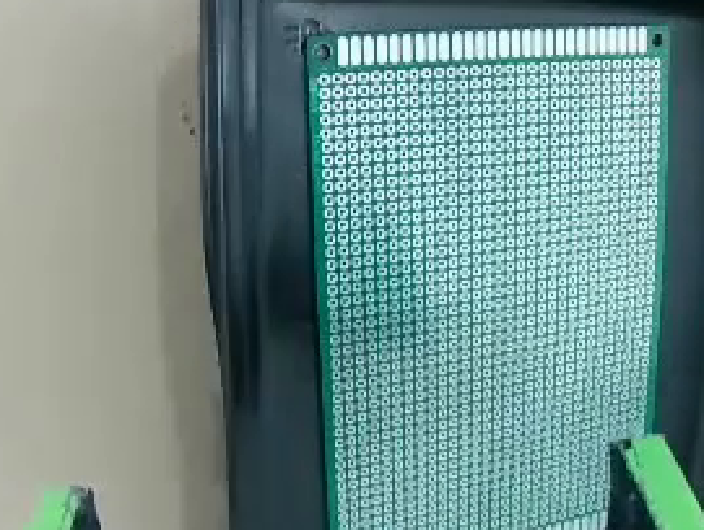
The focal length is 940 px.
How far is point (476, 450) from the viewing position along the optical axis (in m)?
0.20

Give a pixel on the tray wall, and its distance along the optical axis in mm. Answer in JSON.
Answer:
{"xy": [242, 349], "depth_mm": 146}

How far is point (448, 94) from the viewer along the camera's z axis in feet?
0.58

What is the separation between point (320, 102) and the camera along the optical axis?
16.8 cm

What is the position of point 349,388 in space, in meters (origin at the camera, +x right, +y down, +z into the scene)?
(-0.001, 0.024, 0.185)

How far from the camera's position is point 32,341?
165 mm

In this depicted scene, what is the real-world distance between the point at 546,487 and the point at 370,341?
59 millimetres

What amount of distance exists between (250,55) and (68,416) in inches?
3.11

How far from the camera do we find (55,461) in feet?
0.56

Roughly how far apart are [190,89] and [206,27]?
3.2cm

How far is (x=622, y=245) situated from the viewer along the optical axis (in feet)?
0.65

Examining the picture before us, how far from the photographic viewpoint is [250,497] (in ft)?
0.51

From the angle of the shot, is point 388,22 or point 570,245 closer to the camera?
point 388,22

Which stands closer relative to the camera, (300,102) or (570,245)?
(300,102)

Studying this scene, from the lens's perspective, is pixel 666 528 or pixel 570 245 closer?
pixel 666 528

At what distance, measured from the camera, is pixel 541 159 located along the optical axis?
0.19 meters

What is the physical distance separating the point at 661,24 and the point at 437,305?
0.08 metres

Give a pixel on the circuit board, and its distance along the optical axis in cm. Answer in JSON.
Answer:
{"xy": [494, 307], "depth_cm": 19.1}

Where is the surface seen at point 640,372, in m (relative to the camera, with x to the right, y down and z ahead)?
(0.066, 0.025, 0.208)
